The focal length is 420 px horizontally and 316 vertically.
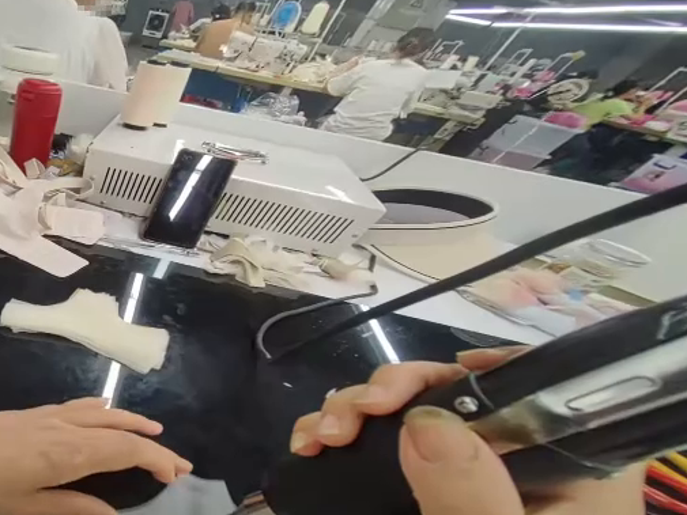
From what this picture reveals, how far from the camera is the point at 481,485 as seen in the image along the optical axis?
14.2cm

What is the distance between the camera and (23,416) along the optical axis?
0.193m

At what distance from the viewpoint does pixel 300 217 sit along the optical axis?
2.182ft

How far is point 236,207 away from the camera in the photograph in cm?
63.3

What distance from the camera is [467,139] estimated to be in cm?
450.1

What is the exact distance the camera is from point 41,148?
1.795ft

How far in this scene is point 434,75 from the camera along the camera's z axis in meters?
3.780

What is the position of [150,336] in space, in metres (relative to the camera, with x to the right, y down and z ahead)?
(-0.137, 0.086, 0.347)

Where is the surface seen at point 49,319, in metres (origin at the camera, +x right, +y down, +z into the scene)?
(-0.216, 0.065, 0.305)

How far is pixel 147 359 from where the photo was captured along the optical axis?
33.3 cm

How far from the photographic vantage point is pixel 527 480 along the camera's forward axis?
6.97 inches
